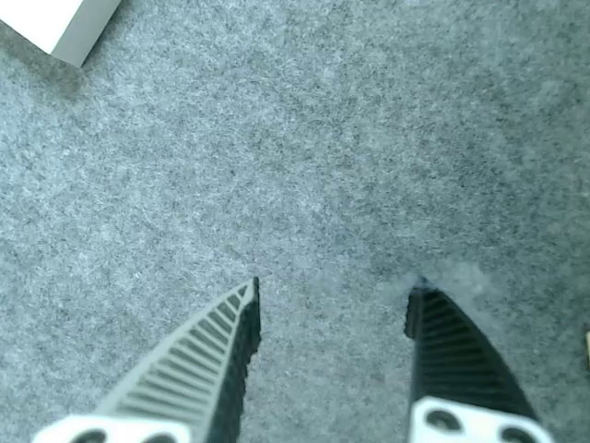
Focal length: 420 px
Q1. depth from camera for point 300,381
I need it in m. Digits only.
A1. 0.195

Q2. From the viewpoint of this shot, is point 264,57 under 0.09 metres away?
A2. No.

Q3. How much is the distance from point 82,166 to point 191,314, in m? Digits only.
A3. 0.084

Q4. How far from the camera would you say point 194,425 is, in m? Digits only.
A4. 0.075

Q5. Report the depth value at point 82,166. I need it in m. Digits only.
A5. 0.191

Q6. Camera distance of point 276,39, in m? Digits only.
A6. 0.179

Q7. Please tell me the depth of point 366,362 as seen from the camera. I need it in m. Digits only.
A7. 0.191

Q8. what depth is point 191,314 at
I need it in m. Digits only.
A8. 0.196

